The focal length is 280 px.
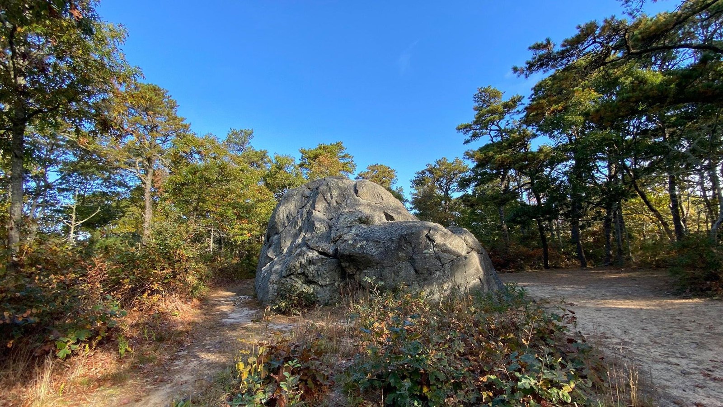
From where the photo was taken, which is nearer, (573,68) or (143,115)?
(573,68)

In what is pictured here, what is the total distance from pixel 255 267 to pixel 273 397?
14676 millimetres

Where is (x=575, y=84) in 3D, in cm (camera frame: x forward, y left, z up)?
(765, -596, 330)

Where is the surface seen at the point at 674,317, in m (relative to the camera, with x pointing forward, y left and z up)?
(5.04, -5.73, -2.09)

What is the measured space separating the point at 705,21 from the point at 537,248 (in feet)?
41.1

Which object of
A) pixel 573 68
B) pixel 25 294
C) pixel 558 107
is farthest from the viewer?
pixel 558 107

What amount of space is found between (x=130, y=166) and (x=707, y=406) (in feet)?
65.4

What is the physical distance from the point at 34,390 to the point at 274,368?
253 cm

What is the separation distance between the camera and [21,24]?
3.43 meters

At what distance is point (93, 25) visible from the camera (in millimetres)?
4309

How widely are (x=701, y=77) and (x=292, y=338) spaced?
10869 mm

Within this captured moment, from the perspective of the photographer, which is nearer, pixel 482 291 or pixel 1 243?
pixel 1 243

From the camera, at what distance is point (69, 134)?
39.9ft

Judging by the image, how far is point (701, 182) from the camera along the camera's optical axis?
916cm

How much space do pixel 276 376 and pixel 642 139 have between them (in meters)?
15.8

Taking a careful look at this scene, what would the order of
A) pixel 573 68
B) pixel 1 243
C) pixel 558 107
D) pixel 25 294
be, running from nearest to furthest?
pixel 25 294 < pixel 1 243 < pixel 573 68 < pixel 558 107

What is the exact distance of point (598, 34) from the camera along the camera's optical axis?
23.2 feet

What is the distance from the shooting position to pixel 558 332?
10.8 ft

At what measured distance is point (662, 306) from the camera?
5.85m

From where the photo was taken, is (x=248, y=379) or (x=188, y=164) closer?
(x=248, y=379)

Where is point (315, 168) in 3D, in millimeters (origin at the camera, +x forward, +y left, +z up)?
(22141, 3691, 2782)

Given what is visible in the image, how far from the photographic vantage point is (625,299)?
22.1ft

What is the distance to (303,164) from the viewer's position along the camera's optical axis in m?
25.1
